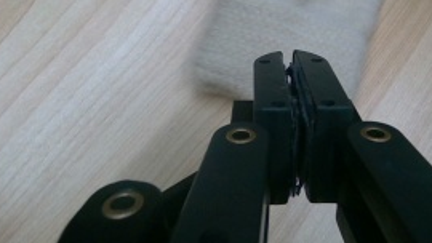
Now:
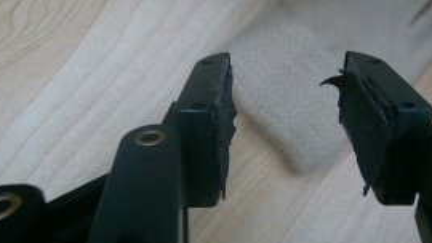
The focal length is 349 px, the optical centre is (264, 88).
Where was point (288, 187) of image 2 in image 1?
hidden
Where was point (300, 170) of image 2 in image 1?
hidden
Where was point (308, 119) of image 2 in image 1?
hidden
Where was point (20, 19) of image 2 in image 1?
out of view
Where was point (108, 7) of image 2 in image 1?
out of view
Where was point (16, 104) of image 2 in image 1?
out of view
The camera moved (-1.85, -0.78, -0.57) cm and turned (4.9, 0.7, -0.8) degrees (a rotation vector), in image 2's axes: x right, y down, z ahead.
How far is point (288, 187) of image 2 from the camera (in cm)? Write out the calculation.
Match in image 1: hidden, so can't triangulate
Depth: about 16.4 cm
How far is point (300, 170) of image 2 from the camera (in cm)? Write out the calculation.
Match in image 1: hidden, so can't triangulate
Depth: about 16.4 cm
